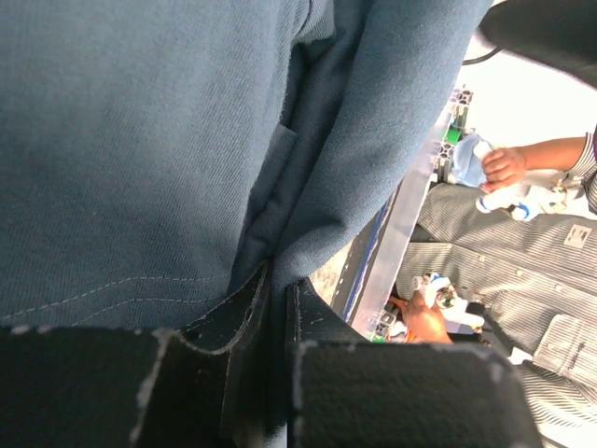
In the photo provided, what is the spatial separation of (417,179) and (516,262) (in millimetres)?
444

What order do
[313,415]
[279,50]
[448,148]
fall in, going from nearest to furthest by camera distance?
[313,415], [279,50], [448,148]

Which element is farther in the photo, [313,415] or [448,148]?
[448,148]

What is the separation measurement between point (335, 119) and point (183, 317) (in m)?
0.089

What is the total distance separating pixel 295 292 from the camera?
0.352ft

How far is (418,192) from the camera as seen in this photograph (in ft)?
2.165

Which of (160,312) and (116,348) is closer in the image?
(116,348)

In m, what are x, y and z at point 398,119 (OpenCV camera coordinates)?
(0.036, -0.038, 0.130)

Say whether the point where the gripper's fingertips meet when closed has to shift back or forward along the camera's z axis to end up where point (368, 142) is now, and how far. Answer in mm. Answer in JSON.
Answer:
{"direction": "back", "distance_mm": 18}

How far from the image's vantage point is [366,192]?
13.5cm

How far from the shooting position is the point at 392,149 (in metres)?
0.132

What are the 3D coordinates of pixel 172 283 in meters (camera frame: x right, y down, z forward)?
(-0.039, 0.018, 0.115)

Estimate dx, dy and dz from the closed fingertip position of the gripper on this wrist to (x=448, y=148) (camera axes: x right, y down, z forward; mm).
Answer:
(339, -188, 652)

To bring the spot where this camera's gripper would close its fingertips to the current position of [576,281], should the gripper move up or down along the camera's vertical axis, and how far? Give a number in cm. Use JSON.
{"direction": "down", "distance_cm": 10.1}

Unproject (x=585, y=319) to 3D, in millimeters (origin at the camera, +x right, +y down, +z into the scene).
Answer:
(609, 197, 763)

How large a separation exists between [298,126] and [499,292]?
0.878m

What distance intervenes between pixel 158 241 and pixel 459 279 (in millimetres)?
925

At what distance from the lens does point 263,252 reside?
145 mm

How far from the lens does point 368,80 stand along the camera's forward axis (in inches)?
5.10

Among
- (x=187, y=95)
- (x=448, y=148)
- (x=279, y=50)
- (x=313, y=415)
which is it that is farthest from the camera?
(x=448, y=148)

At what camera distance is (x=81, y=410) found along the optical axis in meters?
0.030

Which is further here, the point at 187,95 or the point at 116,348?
the point at 187,95

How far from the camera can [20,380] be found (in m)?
0.031

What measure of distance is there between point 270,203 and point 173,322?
5.8 cm

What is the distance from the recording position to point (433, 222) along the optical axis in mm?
935

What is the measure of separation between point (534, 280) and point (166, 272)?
3.033 feet

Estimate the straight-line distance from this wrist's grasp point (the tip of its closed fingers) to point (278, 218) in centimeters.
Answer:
2.1
